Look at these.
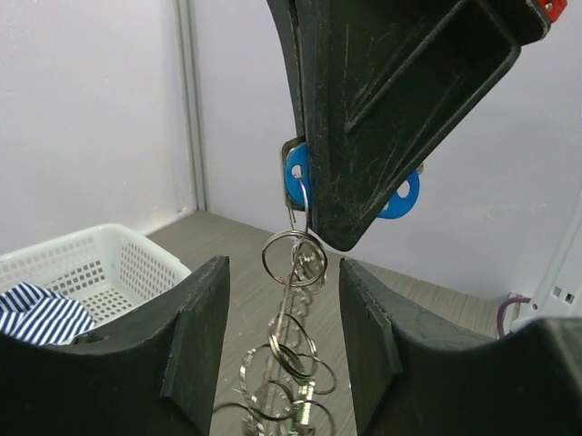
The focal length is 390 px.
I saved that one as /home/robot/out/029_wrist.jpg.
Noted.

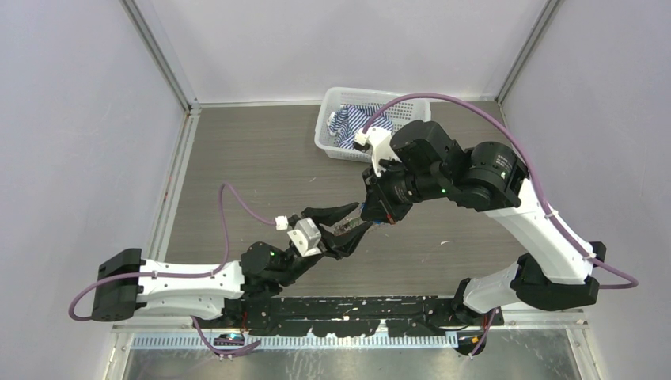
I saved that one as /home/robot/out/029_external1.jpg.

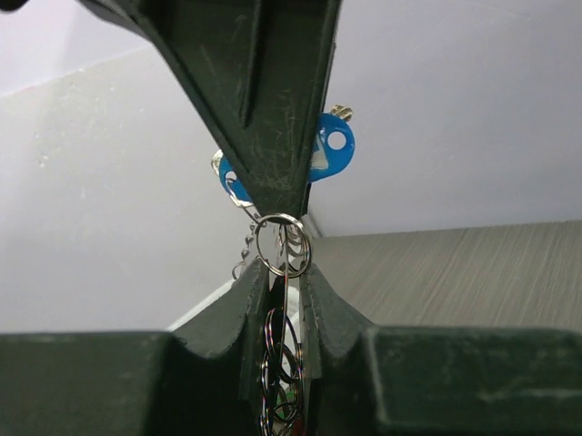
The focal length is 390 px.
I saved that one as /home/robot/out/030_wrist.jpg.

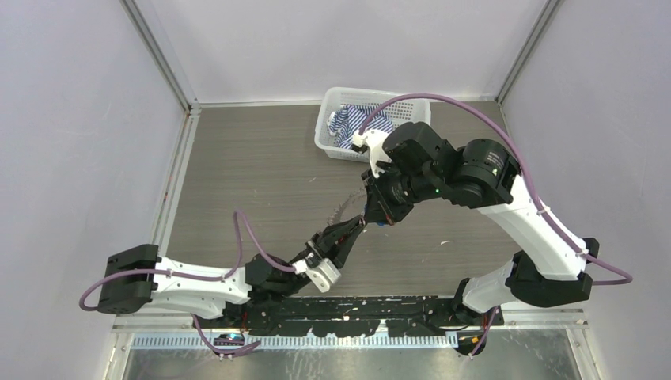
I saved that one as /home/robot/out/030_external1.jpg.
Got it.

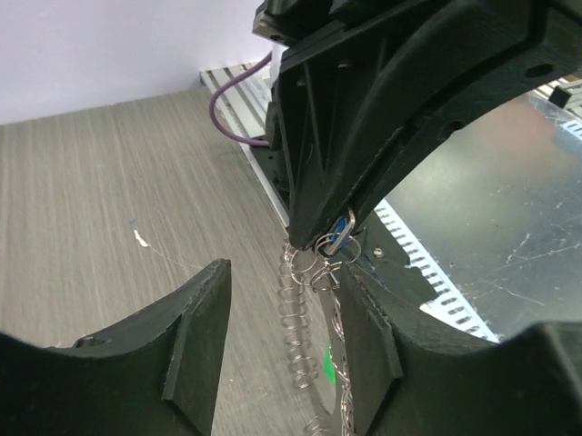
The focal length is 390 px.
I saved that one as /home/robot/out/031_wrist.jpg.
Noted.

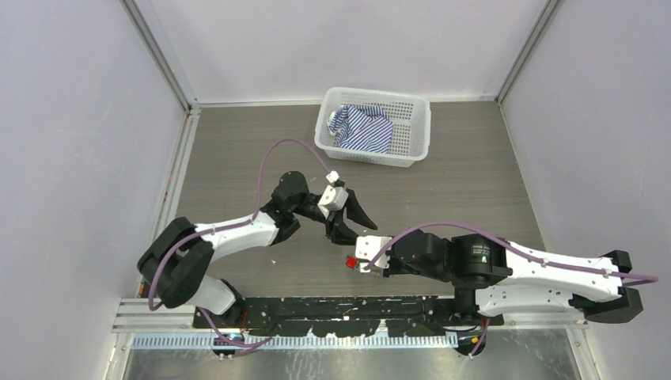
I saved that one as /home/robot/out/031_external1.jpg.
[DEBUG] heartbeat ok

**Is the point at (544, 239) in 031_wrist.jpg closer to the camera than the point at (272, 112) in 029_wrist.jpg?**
Yes.

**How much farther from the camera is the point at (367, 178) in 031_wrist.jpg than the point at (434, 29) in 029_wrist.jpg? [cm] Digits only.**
4.5

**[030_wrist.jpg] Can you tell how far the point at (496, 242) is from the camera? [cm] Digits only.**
64.5

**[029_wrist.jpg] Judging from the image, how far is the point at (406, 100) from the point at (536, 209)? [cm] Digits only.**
60.0

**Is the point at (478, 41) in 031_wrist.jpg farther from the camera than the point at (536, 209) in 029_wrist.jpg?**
No.

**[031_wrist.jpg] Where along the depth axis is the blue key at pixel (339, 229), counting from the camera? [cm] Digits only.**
16.4

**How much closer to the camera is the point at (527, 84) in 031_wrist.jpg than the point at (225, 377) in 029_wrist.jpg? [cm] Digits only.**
39.5

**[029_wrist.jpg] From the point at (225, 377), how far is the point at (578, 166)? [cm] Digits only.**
57.5

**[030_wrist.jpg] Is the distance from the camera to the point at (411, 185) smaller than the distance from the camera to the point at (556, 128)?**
No.

